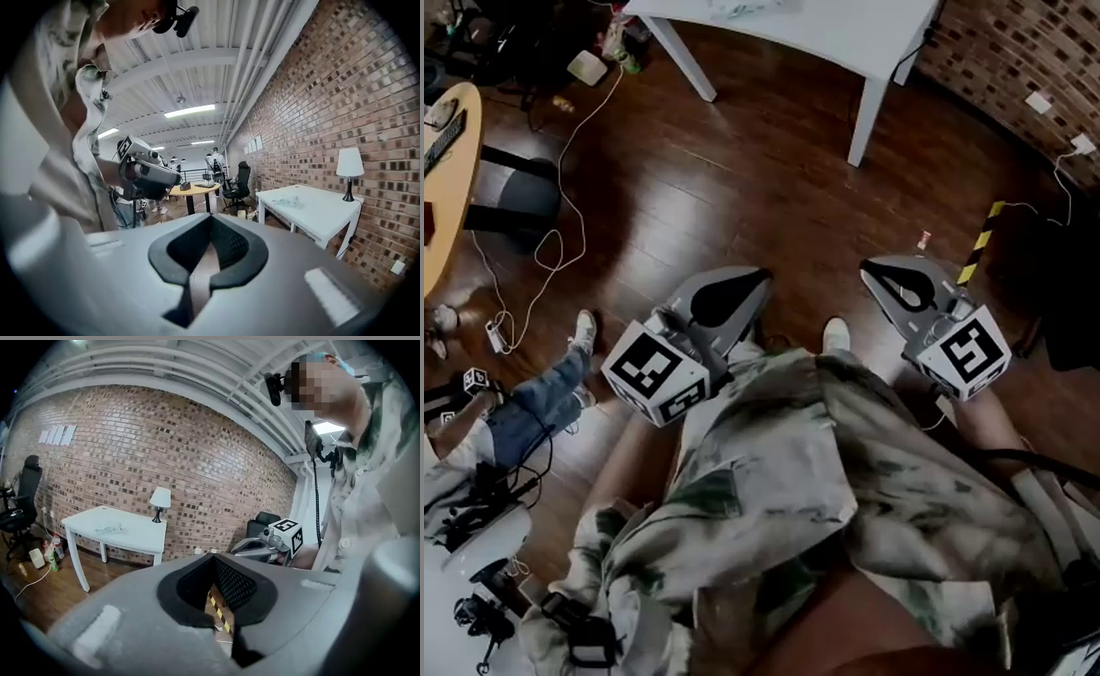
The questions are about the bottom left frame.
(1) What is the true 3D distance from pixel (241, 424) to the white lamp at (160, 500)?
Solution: About 155.8 cm
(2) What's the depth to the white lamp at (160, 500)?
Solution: About 87.2 cm
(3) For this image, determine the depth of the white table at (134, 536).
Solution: About 56.4 cm
